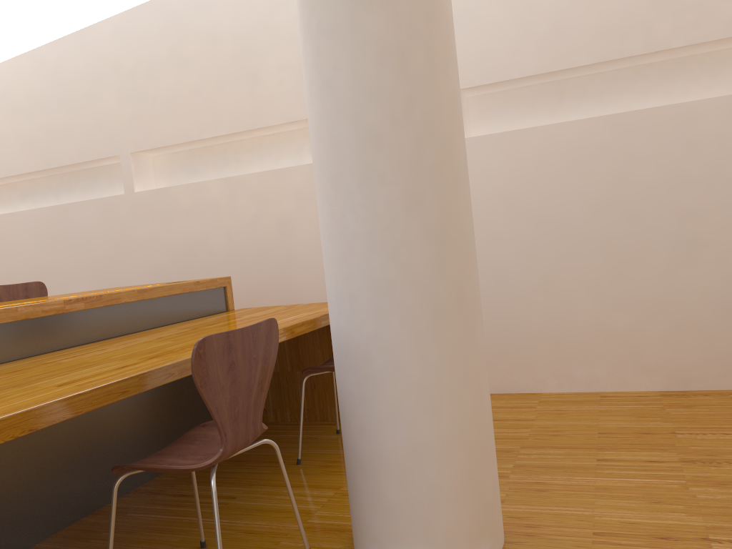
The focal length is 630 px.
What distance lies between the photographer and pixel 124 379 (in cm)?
152

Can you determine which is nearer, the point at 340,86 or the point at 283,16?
the point at 340,86

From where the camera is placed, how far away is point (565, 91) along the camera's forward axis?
339 centimetres

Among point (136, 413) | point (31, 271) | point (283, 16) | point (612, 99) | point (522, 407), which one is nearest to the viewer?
point (136, 413)

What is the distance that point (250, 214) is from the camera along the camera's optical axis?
3.88 metres

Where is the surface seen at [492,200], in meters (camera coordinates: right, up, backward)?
(0.67, 0.39, -3.35)

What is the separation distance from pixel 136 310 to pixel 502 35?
2.25 metres

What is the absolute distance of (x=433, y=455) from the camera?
1.60 m

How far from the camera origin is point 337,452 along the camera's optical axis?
2.71 metres

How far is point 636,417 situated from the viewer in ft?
9.04

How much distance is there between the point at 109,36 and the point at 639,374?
3810mm

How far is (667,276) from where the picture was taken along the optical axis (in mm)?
3080

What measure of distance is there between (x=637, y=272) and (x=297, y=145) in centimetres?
212

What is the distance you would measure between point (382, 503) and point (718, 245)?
2.24 metres

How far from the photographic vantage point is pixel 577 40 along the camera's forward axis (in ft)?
10.3

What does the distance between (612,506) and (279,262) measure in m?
2.43

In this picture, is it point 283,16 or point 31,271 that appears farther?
point 31,271

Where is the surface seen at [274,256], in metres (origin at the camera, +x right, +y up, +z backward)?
(-0.56, 0.11, -3.85)

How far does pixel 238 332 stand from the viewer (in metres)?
1.54

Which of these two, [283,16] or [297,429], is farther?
[283,16]

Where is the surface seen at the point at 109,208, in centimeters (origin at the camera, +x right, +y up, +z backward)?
(-173, 45, -427)

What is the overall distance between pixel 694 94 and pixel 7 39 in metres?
4.59

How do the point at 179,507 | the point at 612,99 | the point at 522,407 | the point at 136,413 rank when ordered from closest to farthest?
1. the point at 179,507
2. the point at 136,413
3. the point at 522,407
4. the point at 612,99
